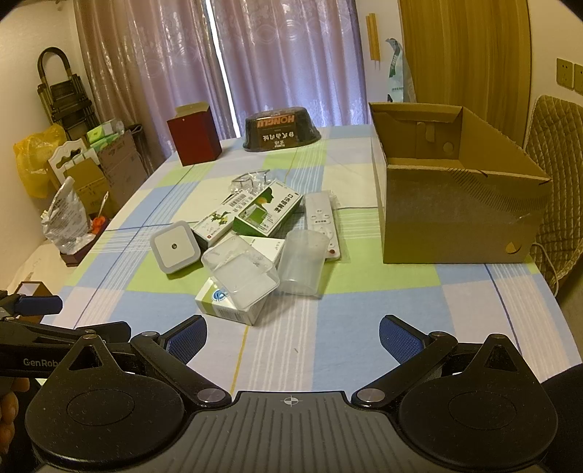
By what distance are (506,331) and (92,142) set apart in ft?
5.989

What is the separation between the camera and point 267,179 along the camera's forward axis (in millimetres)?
542

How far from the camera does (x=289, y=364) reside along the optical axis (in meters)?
0.246

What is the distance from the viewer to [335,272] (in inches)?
12.85

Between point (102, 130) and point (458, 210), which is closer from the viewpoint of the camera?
point (458, 210)

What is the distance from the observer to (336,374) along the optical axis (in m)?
0.229

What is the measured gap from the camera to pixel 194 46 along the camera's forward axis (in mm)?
1186

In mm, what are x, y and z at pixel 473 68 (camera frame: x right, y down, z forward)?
(557, -562, 548)

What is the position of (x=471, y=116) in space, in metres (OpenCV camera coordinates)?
(0.342, -0.258, 0.384)

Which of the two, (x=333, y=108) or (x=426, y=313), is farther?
(x=333, y=108)

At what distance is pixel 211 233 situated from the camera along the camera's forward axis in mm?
384

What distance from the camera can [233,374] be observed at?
243mm

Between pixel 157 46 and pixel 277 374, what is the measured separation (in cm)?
184.2

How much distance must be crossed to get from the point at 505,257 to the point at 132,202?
0.761 metres

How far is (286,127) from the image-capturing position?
63.6 centimetres

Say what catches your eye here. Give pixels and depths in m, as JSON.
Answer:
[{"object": "cardboard box", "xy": [456, 204], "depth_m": 0.245}]

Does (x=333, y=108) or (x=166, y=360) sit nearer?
(x=166, y=360)

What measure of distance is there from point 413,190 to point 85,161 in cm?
134.3
